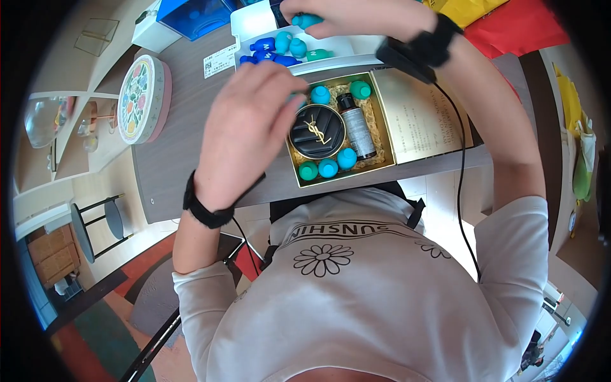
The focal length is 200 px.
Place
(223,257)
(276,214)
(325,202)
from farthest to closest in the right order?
(223,257), (276,214), (325,202)

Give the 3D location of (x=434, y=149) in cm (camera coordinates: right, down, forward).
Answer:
(16.2, -6.0, 21.9)

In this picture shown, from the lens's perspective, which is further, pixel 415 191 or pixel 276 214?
pixel 415 191

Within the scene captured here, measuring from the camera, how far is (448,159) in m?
0.28

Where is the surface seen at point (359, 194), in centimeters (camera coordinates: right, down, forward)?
(9.5, -0.1, 39.2)

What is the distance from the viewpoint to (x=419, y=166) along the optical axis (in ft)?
0.94

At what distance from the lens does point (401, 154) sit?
229 millimetres

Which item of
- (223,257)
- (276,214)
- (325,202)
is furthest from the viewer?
(223,257)

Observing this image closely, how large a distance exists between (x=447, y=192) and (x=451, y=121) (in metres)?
0.94

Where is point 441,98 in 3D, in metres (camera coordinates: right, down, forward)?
(0.176, -0.131, 0.200)

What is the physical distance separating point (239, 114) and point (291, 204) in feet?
1.01

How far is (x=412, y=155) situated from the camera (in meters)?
0.23

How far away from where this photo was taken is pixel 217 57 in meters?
0.27

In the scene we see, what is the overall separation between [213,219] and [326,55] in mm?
269

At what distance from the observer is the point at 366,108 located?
9.94 inches

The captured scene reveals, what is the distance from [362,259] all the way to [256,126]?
15.2cm

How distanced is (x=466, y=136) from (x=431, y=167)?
9.4 cm

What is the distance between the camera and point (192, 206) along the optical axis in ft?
0.52

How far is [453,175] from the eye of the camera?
2.968 ft

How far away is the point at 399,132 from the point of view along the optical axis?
0.22 m

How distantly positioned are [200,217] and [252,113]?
115 mm

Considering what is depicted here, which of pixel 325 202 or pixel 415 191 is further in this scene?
pixel 415 191
